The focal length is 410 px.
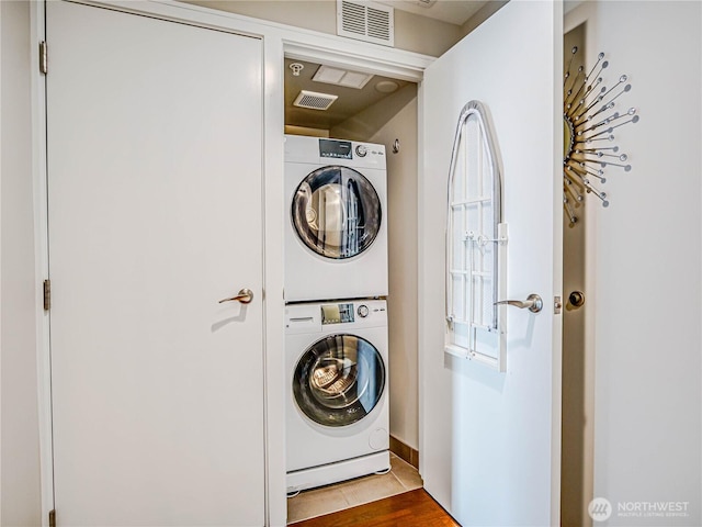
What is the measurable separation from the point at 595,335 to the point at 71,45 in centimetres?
215

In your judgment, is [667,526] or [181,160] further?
[181,160]

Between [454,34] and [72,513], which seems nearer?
[72,513]

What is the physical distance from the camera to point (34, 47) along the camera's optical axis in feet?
4.70

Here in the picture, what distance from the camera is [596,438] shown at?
1.47 metres

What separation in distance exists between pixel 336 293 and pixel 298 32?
1.24m

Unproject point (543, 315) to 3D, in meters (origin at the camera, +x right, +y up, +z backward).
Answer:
(0.63, -0.17, -1.35)

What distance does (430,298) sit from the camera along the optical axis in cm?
200

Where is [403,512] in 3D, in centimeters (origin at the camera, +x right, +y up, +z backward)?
(24, -116, -192)

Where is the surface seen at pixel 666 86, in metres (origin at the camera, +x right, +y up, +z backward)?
(0.96, 0.54, -1.25)

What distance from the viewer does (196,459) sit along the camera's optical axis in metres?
1.67

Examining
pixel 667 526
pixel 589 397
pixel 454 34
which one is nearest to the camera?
pixel 667 526

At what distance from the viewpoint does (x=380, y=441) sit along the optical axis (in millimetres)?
2285

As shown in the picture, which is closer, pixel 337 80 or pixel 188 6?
pixel 188 6

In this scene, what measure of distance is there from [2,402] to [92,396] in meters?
0.34

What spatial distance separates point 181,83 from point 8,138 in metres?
0.62

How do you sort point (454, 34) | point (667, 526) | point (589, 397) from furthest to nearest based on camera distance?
point (454, 34) → point (589, 397) → point (667, 526)

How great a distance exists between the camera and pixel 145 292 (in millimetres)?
1592

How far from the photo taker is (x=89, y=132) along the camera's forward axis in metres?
1.51

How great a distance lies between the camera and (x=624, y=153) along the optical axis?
4.49 ft

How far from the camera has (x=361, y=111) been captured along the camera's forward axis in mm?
2967

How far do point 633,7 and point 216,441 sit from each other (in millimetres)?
2181

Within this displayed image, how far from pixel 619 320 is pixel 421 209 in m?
1.07
